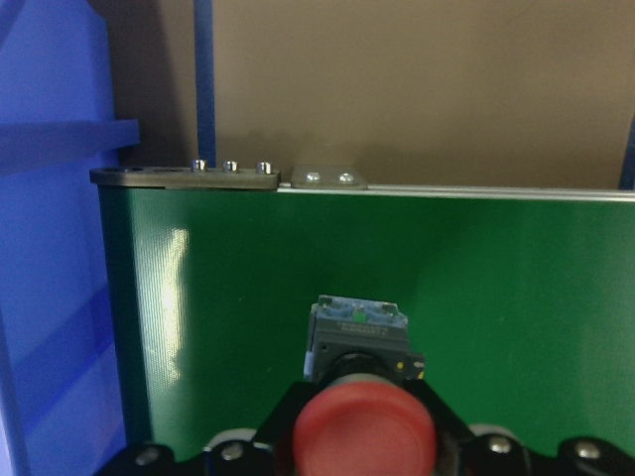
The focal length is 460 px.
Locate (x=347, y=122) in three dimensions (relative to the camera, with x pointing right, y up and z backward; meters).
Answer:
(0.013, 0.067, -0.270)

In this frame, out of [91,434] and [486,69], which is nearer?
[91,434]

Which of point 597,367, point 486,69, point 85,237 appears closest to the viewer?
point 85,237

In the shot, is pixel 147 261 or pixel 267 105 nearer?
pixel 147 261

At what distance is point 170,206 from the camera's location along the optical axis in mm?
220

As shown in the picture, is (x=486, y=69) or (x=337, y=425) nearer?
(x=337, y=425)

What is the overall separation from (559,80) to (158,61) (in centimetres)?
22.7

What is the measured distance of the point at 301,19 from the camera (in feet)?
0.84

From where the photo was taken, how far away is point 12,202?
162 millimetres

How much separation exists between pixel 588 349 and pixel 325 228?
0.15m

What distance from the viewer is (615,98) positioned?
0.27 metres

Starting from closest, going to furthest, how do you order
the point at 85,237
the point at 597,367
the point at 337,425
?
the point at 337,425, the point at 85,237, the point at 597,367

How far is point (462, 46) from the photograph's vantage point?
0.851ft

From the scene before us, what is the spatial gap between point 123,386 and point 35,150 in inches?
5.15

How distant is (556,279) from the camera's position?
0.757ft

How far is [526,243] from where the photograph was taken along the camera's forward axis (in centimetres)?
22.8

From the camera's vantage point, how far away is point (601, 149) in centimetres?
27.7

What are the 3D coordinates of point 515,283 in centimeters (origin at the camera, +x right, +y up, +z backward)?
(9.5, -2.3, -23.2)

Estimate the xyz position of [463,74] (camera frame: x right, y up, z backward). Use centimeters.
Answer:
(7.9, 9.3, -26.4)

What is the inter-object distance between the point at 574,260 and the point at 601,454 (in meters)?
0.14

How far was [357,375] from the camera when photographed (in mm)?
134

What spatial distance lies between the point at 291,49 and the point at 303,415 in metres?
0.20

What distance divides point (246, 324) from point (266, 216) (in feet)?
0.19
